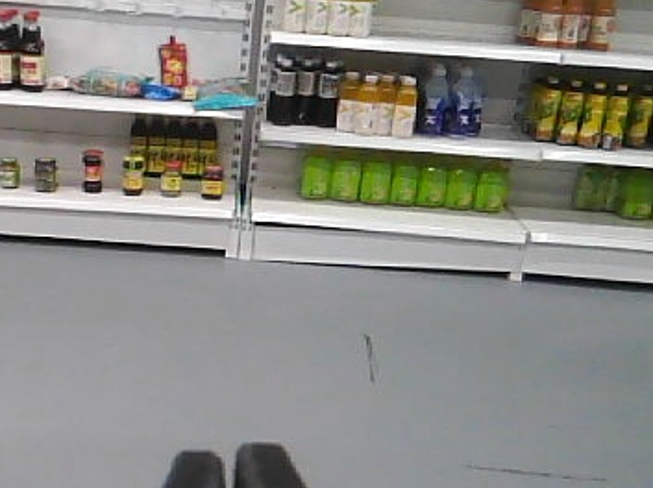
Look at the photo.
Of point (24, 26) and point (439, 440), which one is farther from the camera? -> Point (24, 26)
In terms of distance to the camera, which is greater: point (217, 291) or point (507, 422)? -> Point (217, 291)
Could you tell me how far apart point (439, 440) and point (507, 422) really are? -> Roughly 0.21 m
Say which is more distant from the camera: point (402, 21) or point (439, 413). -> Point (402, 21)
